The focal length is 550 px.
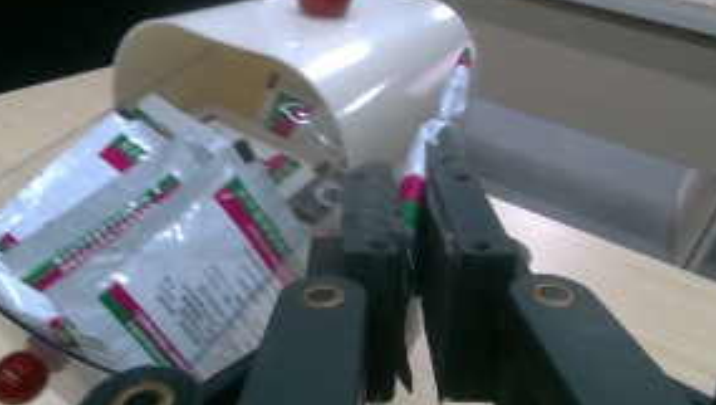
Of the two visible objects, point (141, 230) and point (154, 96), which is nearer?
point (141, 230)

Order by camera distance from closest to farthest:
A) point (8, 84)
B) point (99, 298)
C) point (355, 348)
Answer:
point (355, 348), point (99, 298), point (8, 84)

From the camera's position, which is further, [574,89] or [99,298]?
[574,89]

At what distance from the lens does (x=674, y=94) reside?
1.388 metres

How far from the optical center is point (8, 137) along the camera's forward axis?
0.513 metres

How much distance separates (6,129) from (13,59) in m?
0.597

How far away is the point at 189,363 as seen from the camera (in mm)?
177

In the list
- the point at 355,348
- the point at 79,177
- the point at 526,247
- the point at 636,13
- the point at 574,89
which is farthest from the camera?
the point at 574,89

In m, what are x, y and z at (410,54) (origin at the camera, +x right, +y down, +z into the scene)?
(0.024, -0.067, 0.242)

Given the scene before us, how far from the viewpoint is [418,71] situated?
241mm

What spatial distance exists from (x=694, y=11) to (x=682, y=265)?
69.9 centimetres

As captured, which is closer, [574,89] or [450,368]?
[450,368]

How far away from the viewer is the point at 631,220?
70.43 inches

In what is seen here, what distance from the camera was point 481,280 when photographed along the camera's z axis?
77 mm

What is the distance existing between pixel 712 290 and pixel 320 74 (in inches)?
17.49

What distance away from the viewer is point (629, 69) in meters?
1.409

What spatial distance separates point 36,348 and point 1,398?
19 millimetres

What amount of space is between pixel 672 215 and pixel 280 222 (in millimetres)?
1976

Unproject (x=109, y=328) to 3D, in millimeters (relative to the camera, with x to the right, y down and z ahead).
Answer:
(-73, 37, 162)

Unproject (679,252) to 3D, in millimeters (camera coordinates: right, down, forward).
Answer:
(924, 143, 1581)

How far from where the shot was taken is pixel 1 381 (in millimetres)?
174

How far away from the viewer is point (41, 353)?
0.578ft

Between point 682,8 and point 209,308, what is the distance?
1460 mm
